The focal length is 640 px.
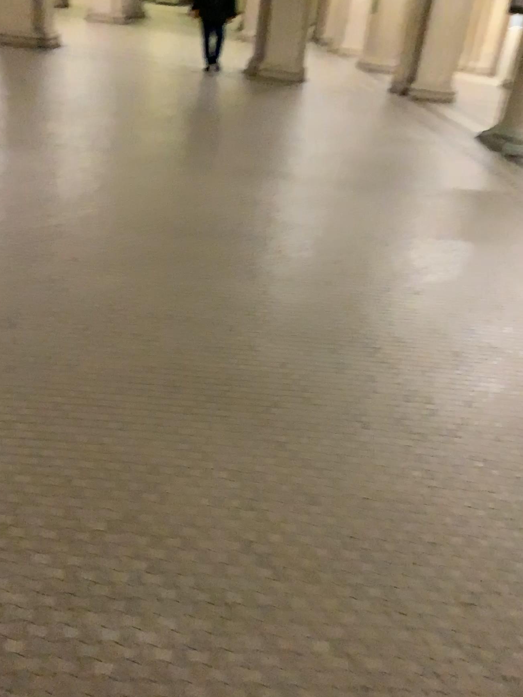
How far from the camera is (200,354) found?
2479 millimetres

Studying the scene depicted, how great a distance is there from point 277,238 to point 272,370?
146 cm

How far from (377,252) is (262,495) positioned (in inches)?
87.7

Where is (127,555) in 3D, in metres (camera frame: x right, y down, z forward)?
(-0.33, 0.52, 1.59)

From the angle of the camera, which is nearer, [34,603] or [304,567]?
[34,603]

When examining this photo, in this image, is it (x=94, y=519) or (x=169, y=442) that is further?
(x=169, y=442)

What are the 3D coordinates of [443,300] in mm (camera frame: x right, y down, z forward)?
(925, -243, 3252)

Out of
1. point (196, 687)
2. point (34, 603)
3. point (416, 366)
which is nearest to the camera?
point (196, 687)

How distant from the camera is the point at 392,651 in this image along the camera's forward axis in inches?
57.6

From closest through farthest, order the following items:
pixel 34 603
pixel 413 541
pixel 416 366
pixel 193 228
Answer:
pixel 34 603
pixel 413 541
pixel 416 366
pixel 193 228

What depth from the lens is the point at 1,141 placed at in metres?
4.80

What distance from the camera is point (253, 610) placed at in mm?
1507

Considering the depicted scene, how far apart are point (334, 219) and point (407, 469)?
2425 mm

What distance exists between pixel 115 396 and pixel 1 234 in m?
1.55

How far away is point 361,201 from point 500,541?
3.18 meters

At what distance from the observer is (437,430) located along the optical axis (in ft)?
7.40

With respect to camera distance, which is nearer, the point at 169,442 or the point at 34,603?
the point at 34,603

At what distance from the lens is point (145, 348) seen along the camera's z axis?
97.2 inches

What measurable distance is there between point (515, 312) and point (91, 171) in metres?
2.91

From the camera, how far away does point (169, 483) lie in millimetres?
1839

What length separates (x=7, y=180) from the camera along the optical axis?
401 centimetres

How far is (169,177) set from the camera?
14.7 feet

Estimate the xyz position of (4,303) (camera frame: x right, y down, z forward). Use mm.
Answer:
(-1064, -185, 2628)
